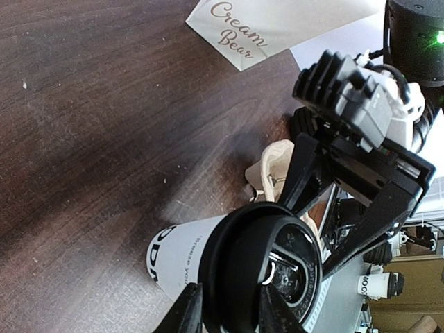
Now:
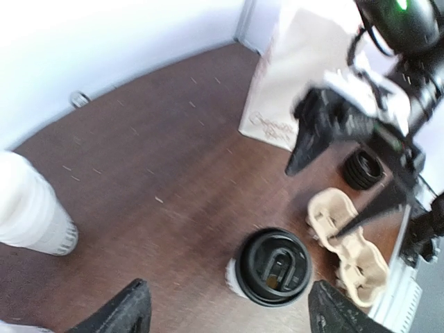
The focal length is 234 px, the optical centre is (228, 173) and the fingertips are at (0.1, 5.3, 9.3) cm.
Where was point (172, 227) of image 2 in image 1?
[35, 143]
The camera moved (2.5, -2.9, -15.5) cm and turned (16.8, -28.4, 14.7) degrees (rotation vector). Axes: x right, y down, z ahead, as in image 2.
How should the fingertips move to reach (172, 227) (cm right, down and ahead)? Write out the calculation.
Same point in image 1: (35, 143)
Lens distortion: too large to triangulate
Depth ≈ 33.9 cm
Right of the camera ≈ -8.4 cm
Down from the camera ≈ 8.2 cm
Offset = (right, down, depth) − fingertips = (-8.4, 8.2, 33.9) − (0.1, 5.3, 9.3) = (-8.5, 2.9, 24.6) cm
Is that point where the fingertips would close? no
